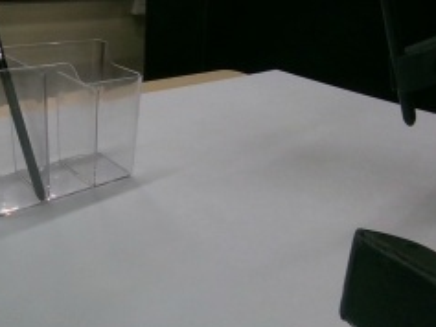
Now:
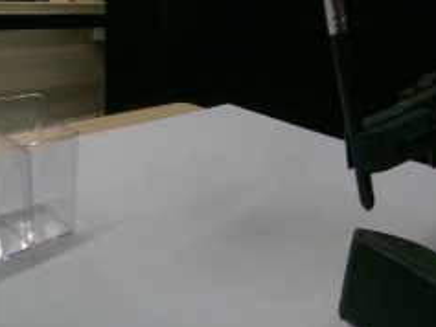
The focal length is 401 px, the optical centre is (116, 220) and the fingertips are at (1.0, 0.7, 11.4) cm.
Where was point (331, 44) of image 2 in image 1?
out of view
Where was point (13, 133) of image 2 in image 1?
[78, 79]
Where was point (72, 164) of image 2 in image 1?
[135, 113]
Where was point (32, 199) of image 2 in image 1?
[96, 143]
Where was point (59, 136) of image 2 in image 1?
[125, 80]
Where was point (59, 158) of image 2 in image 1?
[124, 105]
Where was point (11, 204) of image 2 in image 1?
[74, 150]
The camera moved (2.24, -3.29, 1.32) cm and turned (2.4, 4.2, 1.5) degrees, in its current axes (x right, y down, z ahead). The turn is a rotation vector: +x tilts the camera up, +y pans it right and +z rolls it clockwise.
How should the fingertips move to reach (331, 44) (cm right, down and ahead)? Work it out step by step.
In image 1: out of view, so can't triangulate
Estimated depth ≈ 18.9 cm
Right of the camera = (x - centre x) × depth / focal length = (331 - 116) × 18.9 / 401 = 10.1 cm
Down from the camera = (y - centre y) × depth / focal length = (44 - 220) × 18.9 / 401 = -8.3 cm
From the fingertips = (right, down, depth) - fingertips = (10.1, -8.3, 18.9) - (1.0, 0.7, 11.4) = (9.1, -9.0, 7.5) cm
Would the fingertips close on that exact spot? no
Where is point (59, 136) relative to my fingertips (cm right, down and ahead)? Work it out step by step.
In image 1: (125, 80)
Lens distortion: small
With the camera's turn undone = (125, 80) rotated by (-2.4, -4.2, -1.5) degrees = (92, 99)
Parallax in y = 99 - 136 = -37 px
Pixels from centre = 99 - 220 = -121 px
Depth = (focal length × move down - pixels from centre × move ahead) / parallax = (401 × (-3.29) - (-121) × 1.32) / (-37) = (-1319.29 - (-159.72)) / (-37) = -1159.57 / (-37) = 31.3 cm
Right of the camera = (x - centre x) × depth / focal length = (59 - 116) × 31.3 / 401 = -4.4 cm
Down from the camera = (y - centre y) × depth / focal length = (136 - 220) × 31.3 / 401 = -6.6 cm
From the fingertips = (right, down, depth) - fingertips = (-4.4, -6.6, 31.3) - (1.0, 0.7, 11.4) = (-5.4, -7.3, 19.9) cm
Would the fingertips close on that exact spot? no
